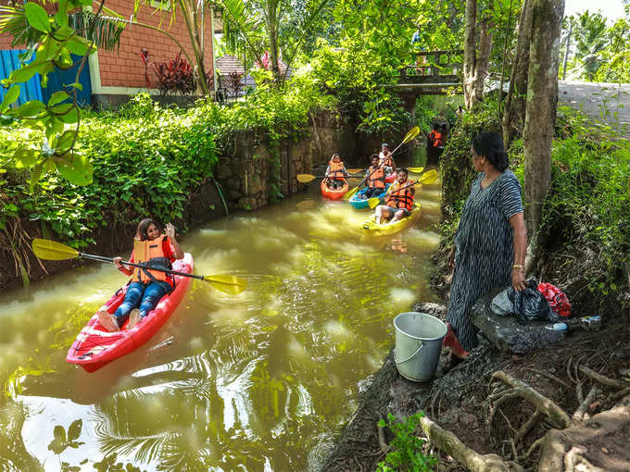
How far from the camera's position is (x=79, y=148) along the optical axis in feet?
22.1

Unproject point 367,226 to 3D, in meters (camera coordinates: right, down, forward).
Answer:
(1.05, -0.19, 8.70)

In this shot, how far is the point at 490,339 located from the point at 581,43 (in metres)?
37.9

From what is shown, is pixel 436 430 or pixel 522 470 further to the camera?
pixel 436 430

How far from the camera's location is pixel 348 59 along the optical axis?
51.4 feet

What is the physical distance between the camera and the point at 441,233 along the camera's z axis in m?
8.64

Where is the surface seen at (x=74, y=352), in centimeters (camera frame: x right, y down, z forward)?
(-230, 111, 417)

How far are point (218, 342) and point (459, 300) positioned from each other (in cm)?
279

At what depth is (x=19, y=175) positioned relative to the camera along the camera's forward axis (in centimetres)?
601

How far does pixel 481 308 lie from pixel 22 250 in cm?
603

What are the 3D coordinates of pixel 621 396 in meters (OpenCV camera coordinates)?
(1.50, 0.79, 2.14)

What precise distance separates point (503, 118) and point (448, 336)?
354cm

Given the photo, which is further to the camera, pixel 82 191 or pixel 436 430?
pixel 82 191

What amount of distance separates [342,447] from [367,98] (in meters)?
14.4

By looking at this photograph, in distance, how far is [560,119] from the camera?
5.89 m

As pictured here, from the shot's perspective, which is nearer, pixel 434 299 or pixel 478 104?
pixel 434 299

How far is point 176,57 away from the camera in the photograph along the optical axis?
13531 mm

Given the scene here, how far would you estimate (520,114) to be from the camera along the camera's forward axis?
5758mm

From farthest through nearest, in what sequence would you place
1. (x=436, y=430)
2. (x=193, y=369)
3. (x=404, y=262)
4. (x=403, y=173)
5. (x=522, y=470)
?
(x=403, y=173)
(x=404, y=262)
(x=193, y=369)
(x=436, y=430)
(x=522, y=470)

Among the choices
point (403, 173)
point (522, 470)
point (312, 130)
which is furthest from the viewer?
point (312, 130)

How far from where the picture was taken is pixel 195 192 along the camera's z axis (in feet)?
29.7

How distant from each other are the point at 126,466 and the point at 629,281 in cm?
372

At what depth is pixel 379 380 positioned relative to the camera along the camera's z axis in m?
3.87
